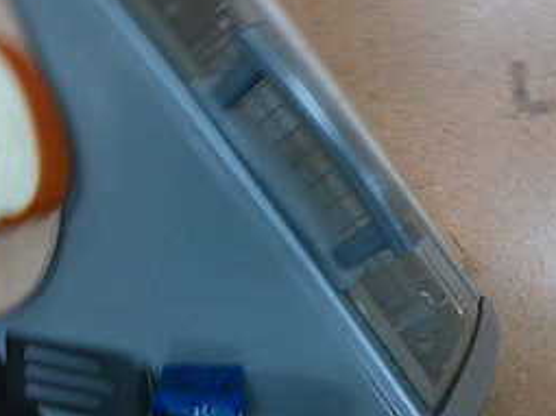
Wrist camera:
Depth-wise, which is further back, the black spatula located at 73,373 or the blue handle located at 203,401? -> the black spatula
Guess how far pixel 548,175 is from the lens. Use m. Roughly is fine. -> 0.52 m
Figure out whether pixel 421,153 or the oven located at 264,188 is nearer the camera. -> the oven located at 264,188
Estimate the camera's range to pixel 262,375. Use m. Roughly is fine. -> 0.34 m
